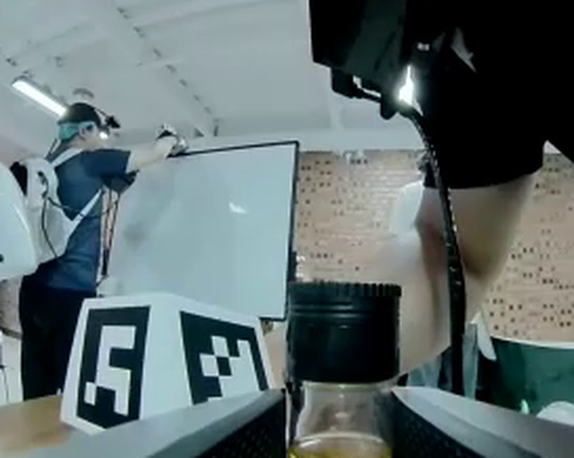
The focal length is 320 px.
Prompt: Please tell me the depth of the point at [554, 215] as seen from the camera.
(A) 2.58 m
(B) 0.63 m
(C) 0.31 m
(D) 1.27 m
Response: (A)

Prompt: How much farther than the point at [192, 40] is the point at [209, 122] from the camera?
(A) 1.93 m
(B) 1.18 m
Response: (B)

Prompt: How far from the camera would you say the point at [236, 255] is?
(A) 2.79 m
(B) 9.46 m
(C) 5.14 m
(D) 1.52 m
Response: (D)

Prompt: Camera distance of the point at [320, 91]?
(A) 0.97 m
(B) 5.38 m
(C) 1.71 m
(D) 3.03 m
Response: (D)

Prompt: Need depth of the point at [213, 209] from the camera.
(A) 0.47 m
(B) 1.63 m
(C) 0.88 m
Response: (B)

Prompt: The point at [362, 129] is how far from the camera?
(A) 0.95 m
(B) 1.78 m
(C) 3.33 m
(D) 6.25 m
Response: (C)

Prompt: How distant is the point at [362, 129] from the point at [192, 40]?
(A) 1.91 m
(B) 1.19 m
Response: (A)

